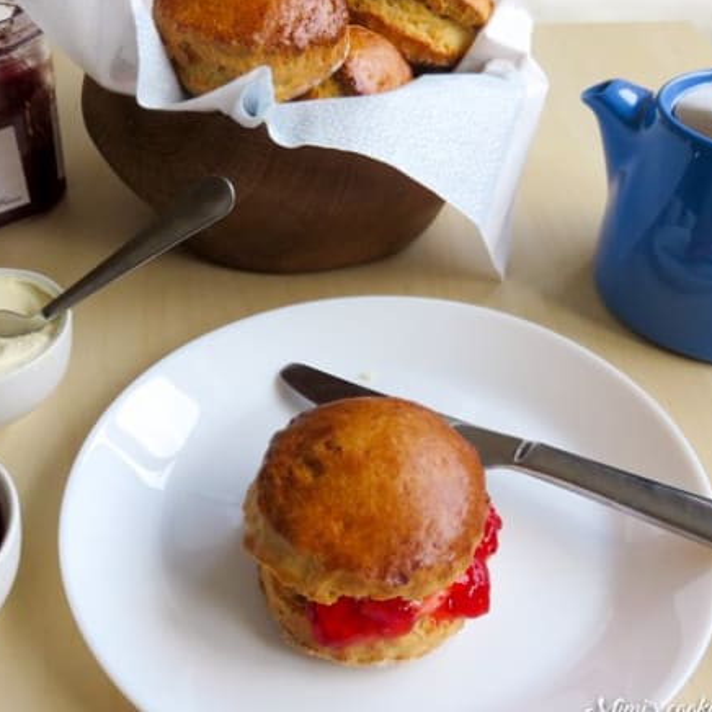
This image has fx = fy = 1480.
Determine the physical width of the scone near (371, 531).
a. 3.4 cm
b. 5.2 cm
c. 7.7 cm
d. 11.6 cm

c.

